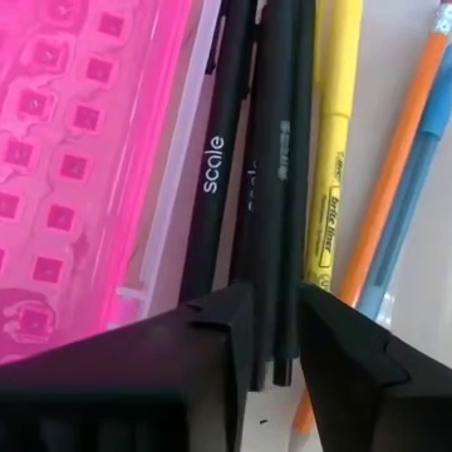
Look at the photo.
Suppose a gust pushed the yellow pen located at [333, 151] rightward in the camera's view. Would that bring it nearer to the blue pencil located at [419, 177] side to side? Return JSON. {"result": "yes"}
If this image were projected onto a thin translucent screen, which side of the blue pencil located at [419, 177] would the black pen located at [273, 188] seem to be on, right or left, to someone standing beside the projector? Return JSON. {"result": "left"}
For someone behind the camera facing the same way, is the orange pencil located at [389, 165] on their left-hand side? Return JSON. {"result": "no"}
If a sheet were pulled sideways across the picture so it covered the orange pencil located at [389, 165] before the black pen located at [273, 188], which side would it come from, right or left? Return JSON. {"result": "right"}
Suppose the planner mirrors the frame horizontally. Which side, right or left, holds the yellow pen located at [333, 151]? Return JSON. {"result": "left"}
